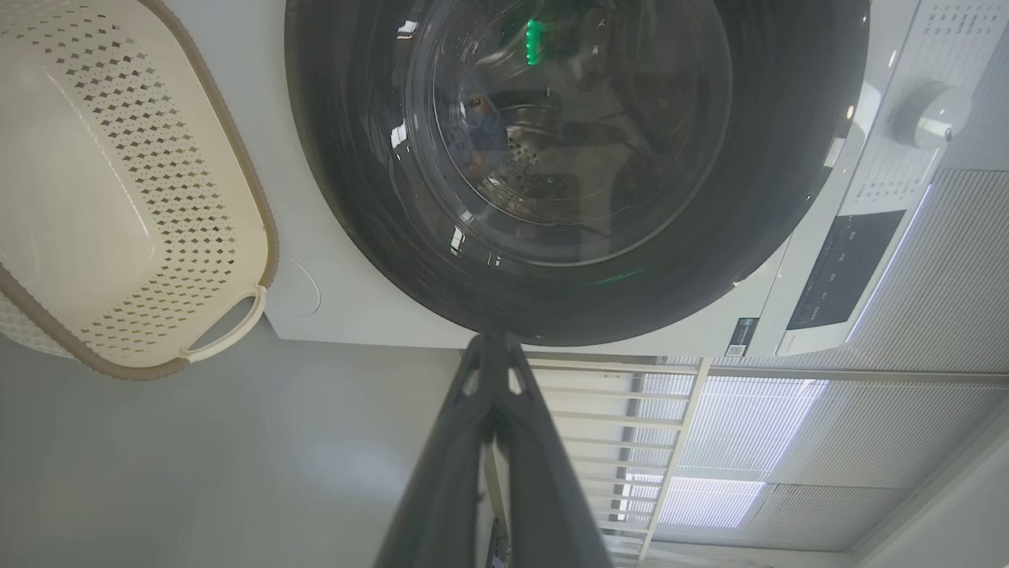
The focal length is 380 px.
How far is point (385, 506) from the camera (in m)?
0.95
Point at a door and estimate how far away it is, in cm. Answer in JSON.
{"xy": [378, 220], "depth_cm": 38.6}
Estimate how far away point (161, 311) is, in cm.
37.1
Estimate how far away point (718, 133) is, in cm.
34.4
